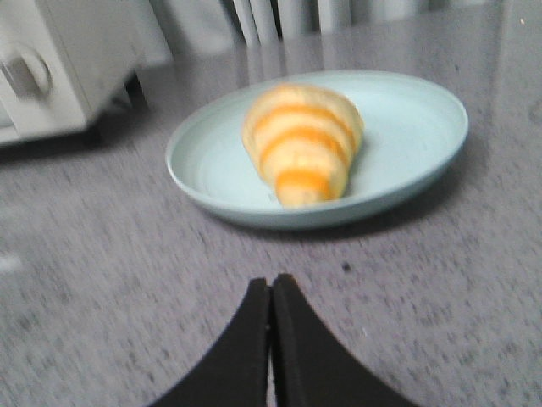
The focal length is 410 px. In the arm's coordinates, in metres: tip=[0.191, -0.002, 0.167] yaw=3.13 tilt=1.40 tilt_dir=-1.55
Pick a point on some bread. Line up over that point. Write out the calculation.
Bread: pixel (301, 129)
Spot straight below the gripper: below the image
Error right in the image ≈ 0.017 m
Error up in the image ≈ 0.151 m
Image right, in the arm's axes = (cos(yaw), sin(yaw)) = (cos(3.13), sin(3.13)) = (-1.000, 0.012)
Image up, in the arm's axes = (-sin(yaw), cos(yaw)) = (-0.012, -1.000)
Move = error right * image right + error up * image up = 0.017 * (-1.000, 0.012) + 0.151 * (-0.012, -1.000) = (-0.019, -0.151) m
New position = tip + move = (0.191, -0.002) + (-0.019, -0.151) = (0.172, -0.153) m
Distance to move = sqrt((-0.019)^2 + (-0.151)^2) = 0.152 m
Lined up already (within 0.02 m)? 0.152 >= 0.02, so no
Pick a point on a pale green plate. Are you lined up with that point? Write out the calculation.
Pale green plate: pixel (417, 122)
Spot straight below the gripper: below the image
Error right in the image ≈ 0.102 m
Error up in the image ≈ 0.205 m
Image right, in the arm's axes = (cos(yaw), sin(yaw)) = (cos(3.13), sin(3.13)) = (-1.000, 0.012)
Image up, in the arm's axes = (-sin(yaw), cos(yaw)) = (-0.012, -1.000)
Move = error right * image right + error up * image up = 0.102 * (-1.000, 0.012) + 0.205 * (-0.012, -1.000) = (-0.104, -0.204) m
New position = tip + move = (0.191, -0.002) + (-0.104, -0.204) = (0.087, -0.206) m
Distance to move = sqrt((-0.104)^2 + (-0.204)^2) = 0.229 m
Lined up (within 0.02 m)? 0.229 >= 0.02, so no
